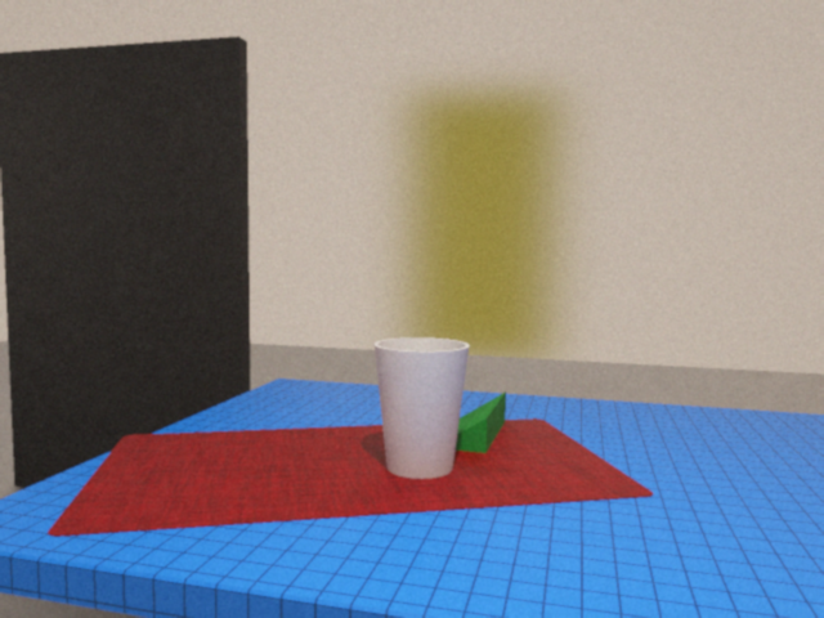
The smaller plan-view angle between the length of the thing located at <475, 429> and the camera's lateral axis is 73 degrees.
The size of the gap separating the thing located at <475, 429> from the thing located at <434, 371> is 3.1 cm.
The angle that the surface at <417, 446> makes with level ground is 83 degrees.
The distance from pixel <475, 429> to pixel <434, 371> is 12.3 cm.
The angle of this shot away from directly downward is 85 degrees.
